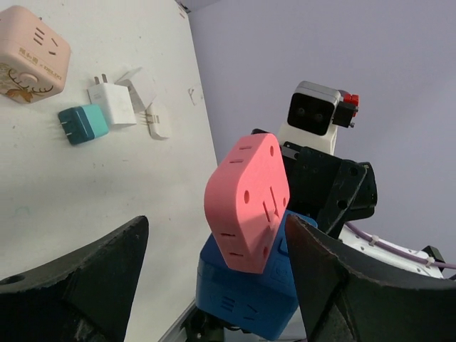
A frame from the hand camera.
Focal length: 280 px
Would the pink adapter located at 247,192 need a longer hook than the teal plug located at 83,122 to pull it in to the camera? no
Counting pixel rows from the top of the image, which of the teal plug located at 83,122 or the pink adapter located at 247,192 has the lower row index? the teal plug
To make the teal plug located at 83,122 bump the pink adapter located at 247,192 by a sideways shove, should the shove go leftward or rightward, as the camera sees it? rightward
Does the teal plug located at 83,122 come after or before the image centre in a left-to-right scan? before
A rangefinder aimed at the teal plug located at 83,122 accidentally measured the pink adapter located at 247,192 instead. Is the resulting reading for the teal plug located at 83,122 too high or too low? too low
